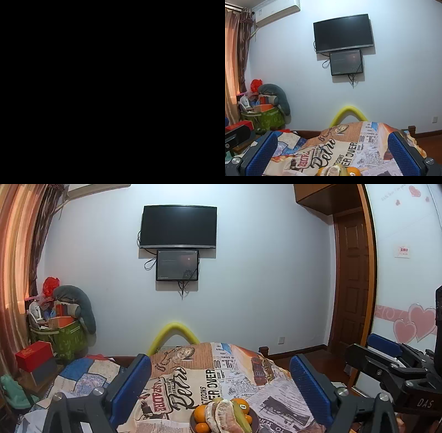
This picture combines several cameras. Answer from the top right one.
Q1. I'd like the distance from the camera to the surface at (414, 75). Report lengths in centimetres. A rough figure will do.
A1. around 145cm

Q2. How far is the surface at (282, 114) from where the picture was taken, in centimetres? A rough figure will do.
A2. around 190cm

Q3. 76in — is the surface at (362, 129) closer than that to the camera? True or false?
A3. true

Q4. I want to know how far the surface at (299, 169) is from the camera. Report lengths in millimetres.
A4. around 472mm

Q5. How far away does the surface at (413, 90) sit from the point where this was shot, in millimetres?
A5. around 1481mm

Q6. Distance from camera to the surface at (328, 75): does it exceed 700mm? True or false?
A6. true

